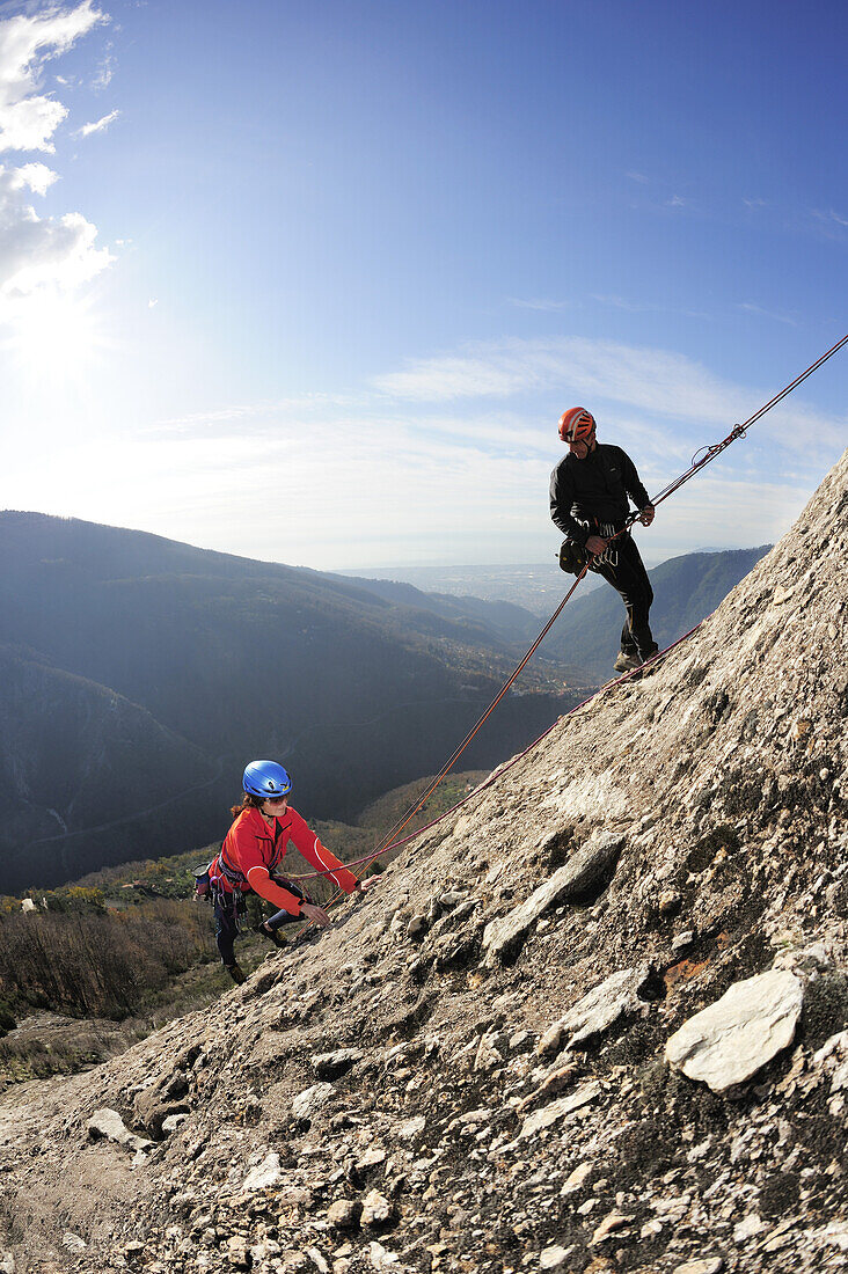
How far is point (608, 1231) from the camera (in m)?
3.133
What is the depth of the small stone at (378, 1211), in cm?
403.5
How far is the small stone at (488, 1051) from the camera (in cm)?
453.5
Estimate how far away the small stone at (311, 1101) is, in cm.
526.2
